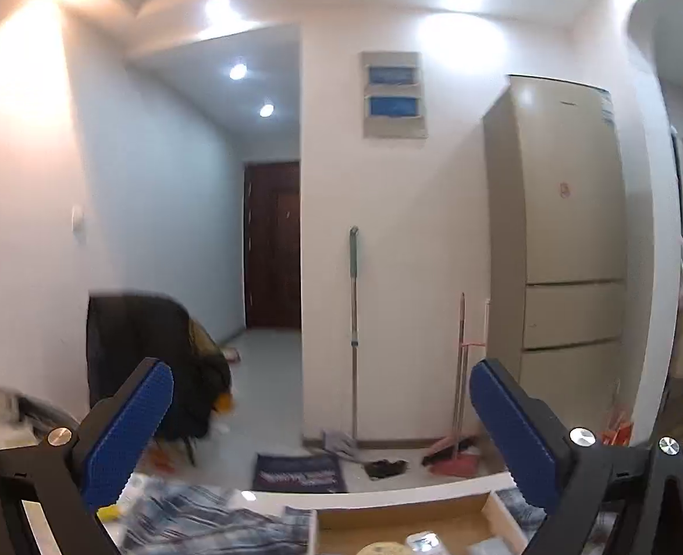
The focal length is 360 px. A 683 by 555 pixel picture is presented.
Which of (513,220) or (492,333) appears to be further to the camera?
(492,333)

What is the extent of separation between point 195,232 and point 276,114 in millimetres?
1457

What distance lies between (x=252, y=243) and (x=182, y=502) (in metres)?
4.184

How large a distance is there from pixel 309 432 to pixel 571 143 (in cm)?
183.4

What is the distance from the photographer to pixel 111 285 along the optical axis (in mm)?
1914

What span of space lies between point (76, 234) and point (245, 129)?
105.16 inches

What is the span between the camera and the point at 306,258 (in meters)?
1.727

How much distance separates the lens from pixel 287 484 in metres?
1.439

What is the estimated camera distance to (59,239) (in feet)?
4.692

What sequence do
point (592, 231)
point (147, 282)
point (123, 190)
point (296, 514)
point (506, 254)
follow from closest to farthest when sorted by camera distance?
1. point (296, 514)
2. point (592, 231)
3. point (506, 254)
4. point (123, 190)
5. point (147, 282)

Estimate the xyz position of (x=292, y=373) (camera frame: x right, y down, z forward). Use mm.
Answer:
(-415, 826, 2985)

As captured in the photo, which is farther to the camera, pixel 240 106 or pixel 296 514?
pixel 240 106

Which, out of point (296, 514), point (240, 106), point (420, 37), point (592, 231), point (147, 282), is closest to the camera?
point (296, 514)

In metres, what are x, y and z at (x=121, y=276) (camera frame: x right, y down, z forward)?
(-1.427, 0.009, 2.013)

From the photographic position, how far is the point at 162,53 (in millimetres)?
1790

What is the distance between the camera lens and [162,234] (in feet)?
8.319

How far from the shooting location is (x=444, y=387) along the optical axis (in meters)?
1.705

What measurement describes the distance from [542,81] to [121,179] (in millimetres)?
2416

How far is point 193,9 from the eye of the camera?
147.4 cm

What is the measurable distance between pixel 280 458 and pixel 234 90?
2.806 metres

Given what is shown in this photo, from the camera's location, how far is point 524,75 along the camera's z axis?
1110 millimetres

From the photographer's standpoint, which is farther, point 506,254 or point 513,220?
point 506,254

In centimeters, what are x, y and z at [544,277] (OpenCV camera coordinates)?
(75.2, 1.1, 117.6)
